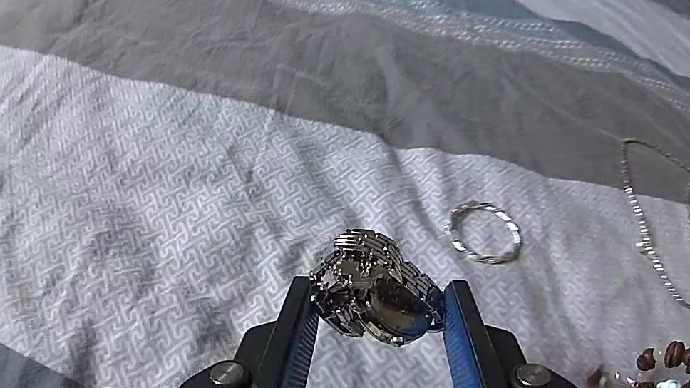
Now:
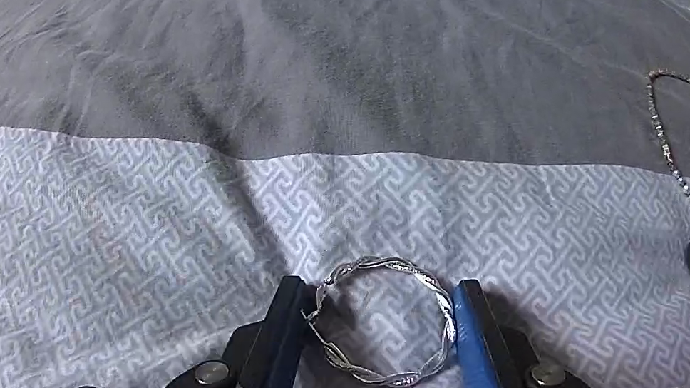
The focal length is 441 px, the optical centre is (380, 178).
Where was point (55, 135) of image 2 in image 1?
[272, 111]
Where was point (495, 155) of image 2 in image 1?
[527, 167]
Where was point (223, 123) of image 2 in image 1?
[381, 127]
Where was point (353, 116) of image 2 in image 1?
[456, 136]
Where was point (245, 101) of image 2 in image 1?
[391, 118]
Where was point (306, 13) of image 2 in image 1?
[422, 73]
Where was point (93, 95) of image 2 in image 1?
[295, 94]
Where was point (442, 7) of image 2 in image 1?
[501, 83]
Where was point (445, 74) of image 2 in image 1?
[502, 123]
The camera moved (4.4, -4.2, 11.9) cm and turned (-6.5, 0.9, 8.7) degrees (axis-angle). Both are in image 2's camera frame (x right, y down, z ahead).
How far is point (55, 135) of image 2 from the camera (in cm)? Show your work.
Same point in image 1: (272, 111)
Lens distortion: too large to triangulate
Depth by eye ≈ 12.9 cm
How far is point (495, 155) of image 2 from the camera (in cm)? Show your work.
Same point in image 1: (527, 167)
Lens distortion: small
Corrected for the turn = (527, 167) rotated by (6.5, -0.9, -8.7) degrees = (514, 95)
Shift in y = 95 - 155 = -60 px
Pixels from centre = 95 - 178 = -83 px
Depth = (focal length · move down - pixels from centre · move ahead) / shift = (441 · (-4.2) - (-83) · 11.9) / (-60) = (-1852.2 - (-987.7)) / (-60) = -864.5 / (-60) = 14.4 cm
